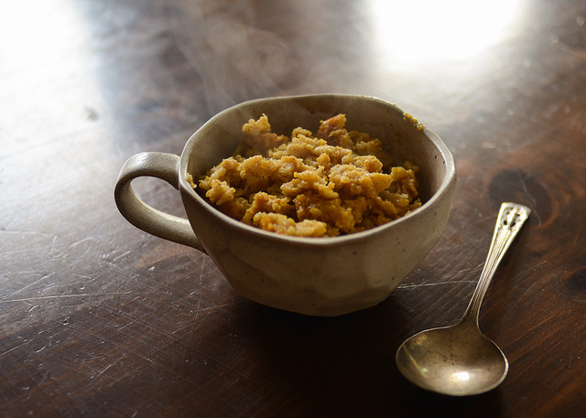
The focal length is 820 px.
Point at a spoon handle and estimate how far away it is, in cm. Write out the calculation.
Pixel: (496, 252)
Edge pixels: (466, 320), (517, 204)
Size in the image = sqrt((517 - 466)^2 + (320 - 204)^2) = 127 px
Real size ≈ 5.9 cm
Distance = focal length * real size / size in the image = 820 * 5.9 / 127 = 38.1 cm
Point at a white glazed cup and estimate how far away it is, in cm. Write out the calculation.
Pixel: (298, 256)
Edge pixels: (117, 201), (447, 215)
Size in the image = sqrt((447 - 117)^2 + (215 - 201)^2) = 330 px
Real size ≈ 12.9 cm
Distance = focal length * real size / size in the image = 820 * 12.9 / 330 = 32.1 cm
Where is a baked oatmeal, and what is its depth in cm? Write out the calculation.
Pixel: (311, 180)
Edge pixels: (190, 176), (417, 186)
Size in the image = sqrt((417 - 190)^2 + (186 - 176)^2) = 227 px
Real size ≈ 9.5 cm
Distance = focal length * real size / size in the image = 820 * 9.5 / 227 = 34.3 cm
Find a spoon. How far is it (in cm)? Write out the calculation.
Pixel: (463, 339)
Edge pixels: (438, 391), (522, 206)
Size in the image = sqrt((522 - 438)^2 + (391 - 206)^2) = 203 px
Real size ≈ 8.0 cm
Distance = focal length * real size / size in the image = 820 * 8.0 / 203 = 32.3 cm
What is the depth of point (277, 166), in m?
0.346
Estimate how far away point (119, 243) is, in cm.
39.0
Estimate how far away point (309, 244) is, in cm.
29.6
